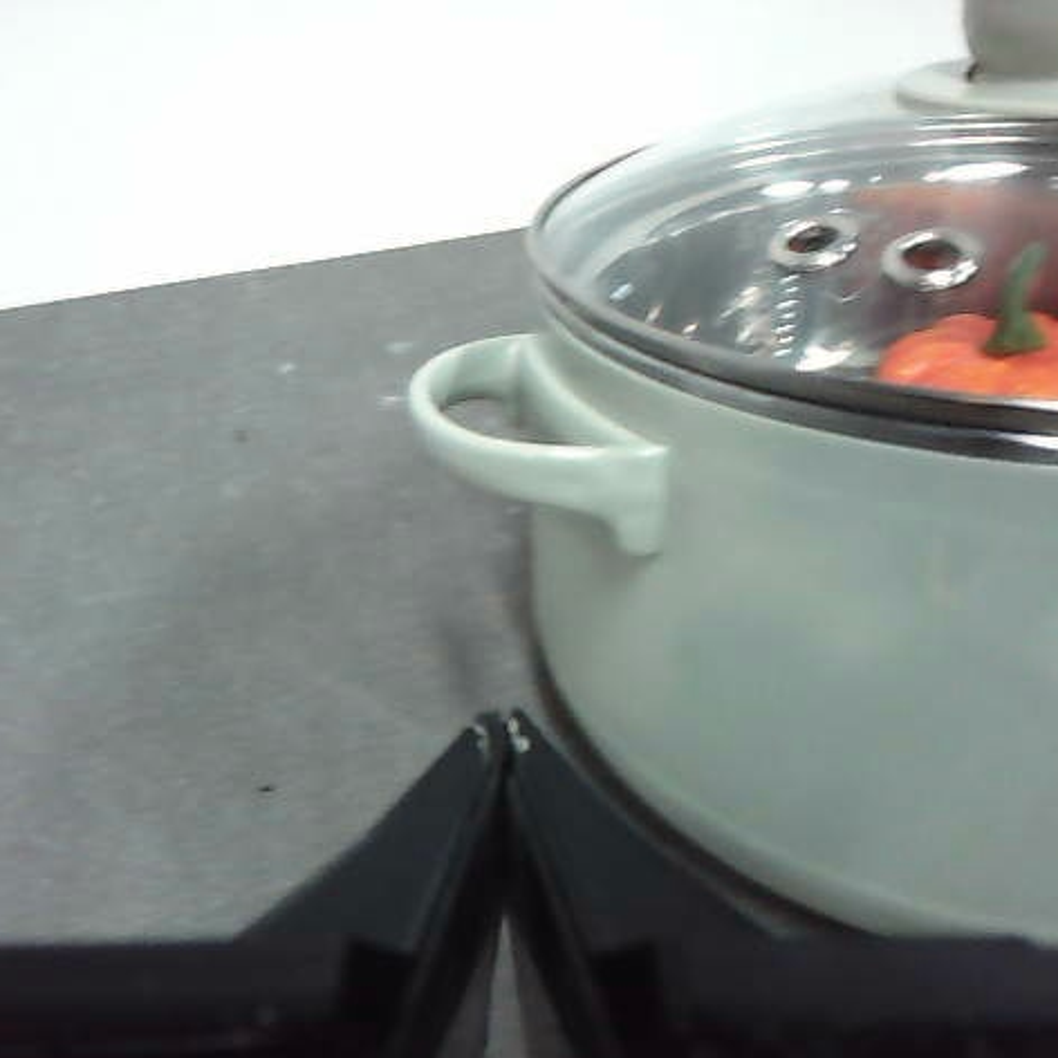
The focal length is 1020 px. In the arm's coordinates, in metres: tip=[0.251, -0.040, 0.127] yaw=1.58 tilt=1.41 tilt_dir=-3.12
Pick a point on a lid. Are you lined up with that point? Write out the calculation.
Lid: at (821, 245)
Spot straight below the gripper: below the picture
Offset right in the picture ≈ 0.101 m
Offset up in the picture ≈ 0.221 m
Picture right, in the arm's axes = (cos(yaw), sin(yaw)) = (cos(1.58), sin(1.58)) = (-0.009, 1.000)
Picture up, in the arm's axes = (-sin(yaw), cos(yaw)) = (-1.000, -0.009)
Move = offset right × picture right + offset up × picture up = 0.101 × (-0.009, 1.000) + 0.221 × (-1.000, -0.009) = (-0.222, 0.099) m
New position = tip + move = (0.251, -0.040) + (-0.222, 0.099) = (0.029, 0.059) m
Distance to move = √((-0.222)² + 0.099²) = 0.243 m
Lined up (within 0.02 m)? 0.243 ≥ 0.02, so no
